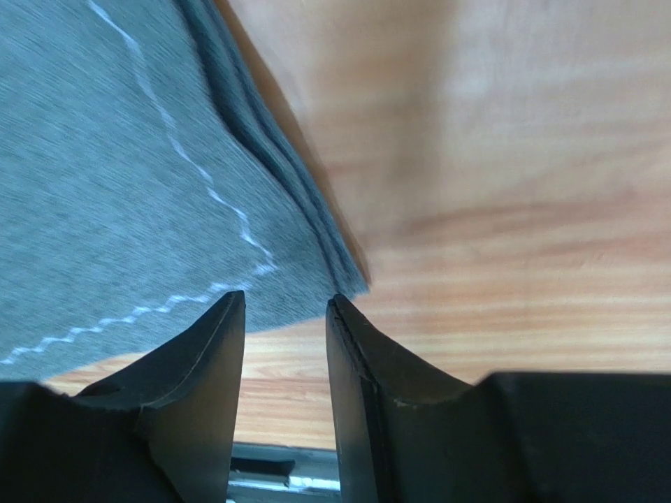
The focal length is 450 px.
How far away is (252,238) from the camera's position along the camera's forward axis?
0.544ft

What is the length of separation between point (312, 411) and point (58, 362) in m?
0.14

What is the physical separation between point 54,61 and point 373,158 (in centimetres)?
10.7

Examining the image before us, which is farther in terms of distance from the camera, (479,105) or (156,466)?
(479,105)

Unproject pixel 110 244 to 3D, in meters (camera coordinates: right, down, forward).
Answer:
(-0.094, -0.003, 0.177)

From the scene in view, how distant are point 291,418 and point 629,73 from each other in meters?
0.22

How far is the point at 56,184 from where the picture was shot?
16.3 centimetres

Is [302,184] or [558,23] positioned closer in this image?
[558,23]

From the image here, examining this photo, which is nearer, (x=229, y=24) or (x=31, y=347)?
(x=229, y=24)

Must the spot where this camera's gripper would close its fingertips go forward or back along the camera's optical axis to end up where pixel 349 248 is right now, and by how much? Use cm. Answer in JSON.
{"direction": "forward", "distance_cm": 2.1}

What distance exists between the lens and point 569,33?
0.12 metres

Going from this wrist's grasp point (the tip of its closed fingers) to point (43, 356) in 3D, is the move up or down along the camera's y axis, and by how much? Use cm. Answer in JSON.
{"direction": "down", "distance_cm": 4.1}

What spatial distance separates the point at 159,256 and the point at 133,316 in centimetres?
4.4

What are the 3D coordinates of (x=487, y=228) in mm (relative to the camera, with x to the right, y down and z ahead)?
(50, -8, 157)

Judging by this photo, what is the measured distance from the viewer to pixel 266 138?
142mm

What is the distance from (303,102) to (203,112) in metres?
0.03

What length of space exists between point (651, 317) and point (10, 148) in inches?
9.59

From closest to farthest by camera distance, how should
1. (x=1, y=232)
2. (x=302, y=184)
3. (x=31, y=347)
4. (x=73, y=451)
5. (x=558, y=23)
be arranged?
(x=73, y=451) → (x=558, y=23) → (x=302, y=184) → (x=1, y=232) → (x=31, y=347)

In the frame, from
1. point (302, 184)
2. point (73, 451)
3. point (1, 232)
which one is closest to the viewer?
point (73, 451)

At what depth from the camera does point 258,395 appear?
24.4 cm

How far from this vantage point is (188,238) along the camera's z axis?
16.9cm

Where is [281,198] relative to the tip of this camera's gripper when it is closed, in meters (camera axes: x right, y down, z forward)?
(-0.001, -0.035, 0.006)

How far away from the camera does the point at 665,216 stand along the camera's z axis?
0.15 meters

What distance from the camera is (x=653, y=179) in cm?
14.0

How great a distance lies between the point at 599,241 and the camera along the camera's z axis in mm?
155

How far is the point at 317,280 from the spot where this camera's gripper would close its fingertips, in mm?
30

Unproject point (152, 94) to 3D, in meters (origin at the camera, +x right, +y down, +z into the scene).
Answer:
(-0.058, -0.050, 0.136)
